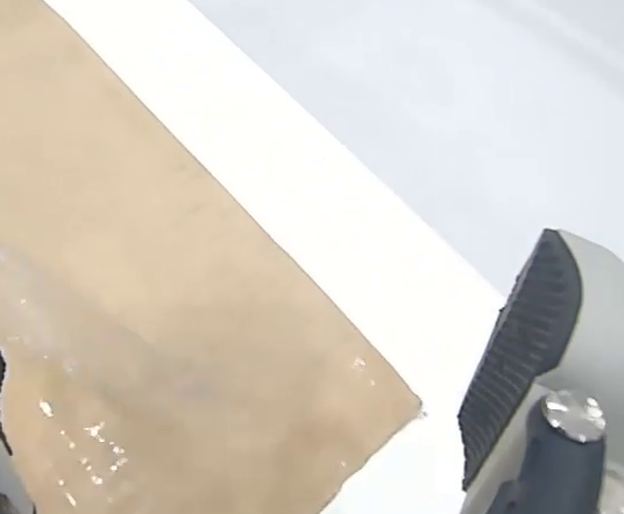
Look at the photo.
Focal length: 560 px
Input: Give the depth of the white desk at (239, 145) relative to the camera. I need it in centimeters. Digits only.
Output: 41.1
Input: I'd like the distance from the camera to point (622, 85). I need it in centimeters. Digits only.
Output: 120.2
Input: In this image, is point (381, 483) over 80cm away from the camera?
Output: no
Input: Say the depth of point (51, 169). I need it in centimeters. Digits only.
Output: 20.7
Input: Estimate, in the real 3D scene, the distance from point (51, 169) to the white desk at (239, 145). I need it in centimeters. Digits only.
Output: 21.4
